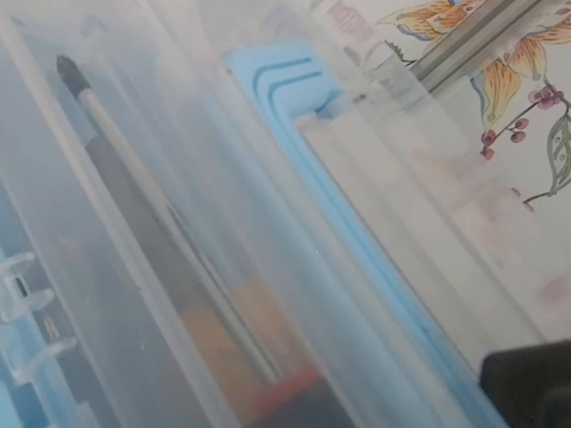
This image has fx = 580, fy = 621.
camera range to pixel (568, 123) ... 73.5cm.
depth of pixel (551, 184) ... 73.7cm.
pixel (568, 123) to pixel (14, 353) straight line ... 71.6cm.
viewer distance to pixel (431, 55) ... 78.5cm.
